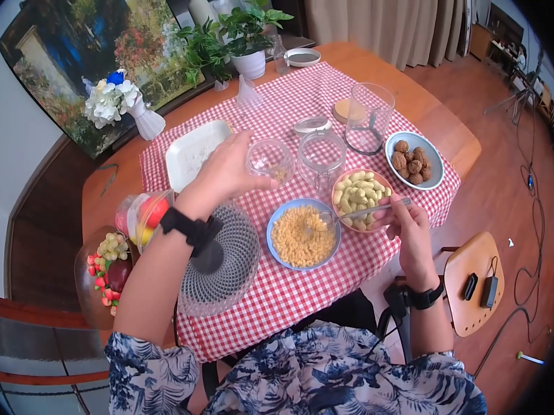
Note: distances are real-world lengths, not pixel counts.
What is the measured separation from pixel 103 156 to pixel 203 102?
0.49 m

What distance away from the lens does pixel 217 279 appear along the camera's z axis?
1.302 ft

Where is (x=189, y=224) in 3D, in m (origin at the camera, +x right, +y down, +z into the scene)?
(-0.104, 0.021, 0.238)

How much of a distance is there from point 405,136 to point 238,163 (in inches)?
16.58

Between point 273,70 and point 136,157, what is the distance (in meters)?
0.60

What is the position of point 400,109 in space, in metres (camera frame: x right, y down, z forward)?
(0.438, -0.334, 0.593)

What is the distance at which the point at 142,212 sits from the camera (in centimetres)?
38.9

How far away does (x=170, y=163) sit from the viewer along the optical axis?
52.4cm

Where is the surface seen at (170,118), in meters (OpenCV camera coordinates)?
(-0.411, -0.350, 0.707)

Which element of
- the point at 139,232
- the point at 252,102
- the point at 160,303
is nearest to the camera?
the point at 160,303

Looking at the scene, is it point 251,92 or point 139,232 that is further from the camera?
point 251,92

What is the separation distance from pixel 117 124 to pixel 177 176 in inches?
18.32

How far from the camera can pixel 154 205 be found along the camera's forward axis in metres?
0.40

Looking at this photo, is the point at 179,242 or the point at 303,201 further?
the point at 303,201

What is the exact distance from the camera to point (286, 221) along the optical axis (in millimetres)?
427

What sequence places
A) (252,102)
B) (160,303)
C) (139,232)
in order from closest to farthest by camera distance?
(160,303)
(139,232)
(252,102)

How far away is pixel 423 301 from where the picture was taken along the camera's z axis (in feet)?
0.85

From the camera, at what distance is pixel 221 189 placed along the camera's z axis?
0.27 m

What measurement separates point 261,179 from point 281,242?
14.1 centimetres

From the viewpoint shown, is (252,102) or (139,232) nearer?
(139,232)

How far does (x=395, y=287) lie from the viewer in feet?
0.97

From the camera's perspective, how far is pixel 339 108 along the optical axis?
55.2 centimetres

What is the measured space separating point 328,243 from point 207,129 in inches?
17.93
